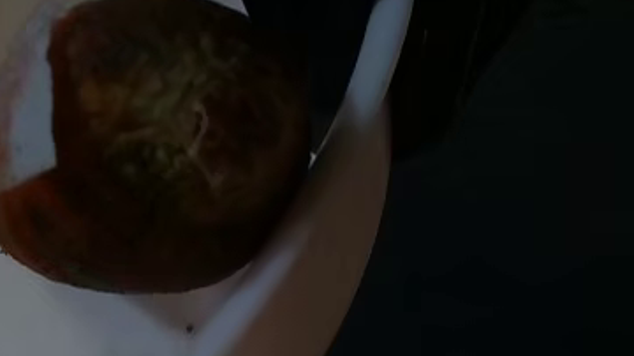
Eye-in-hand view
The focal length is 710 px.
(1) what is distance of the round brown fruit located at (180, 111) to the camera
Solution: around 71 millimetres
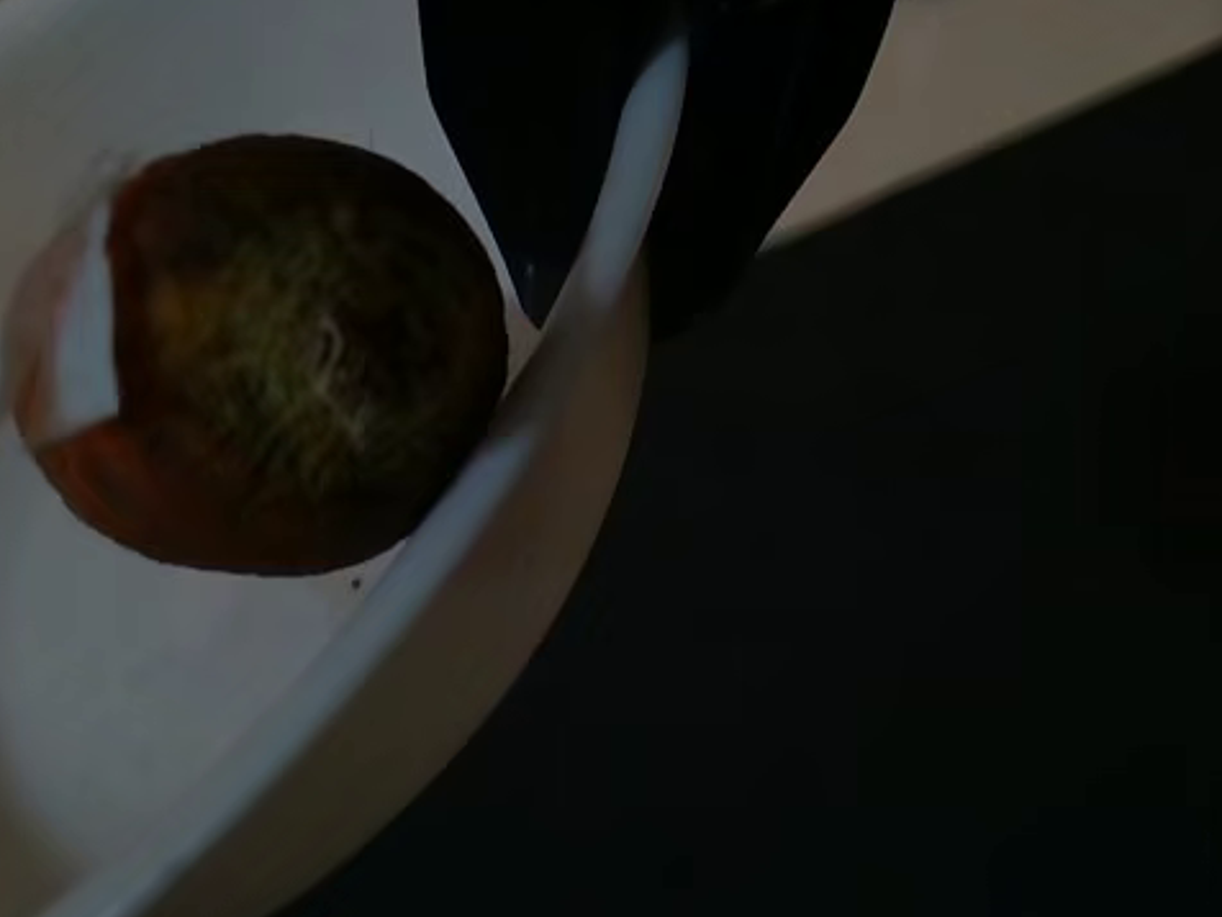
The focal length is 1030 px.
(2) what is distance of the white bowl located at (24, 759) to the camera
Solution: around 142 millimetres
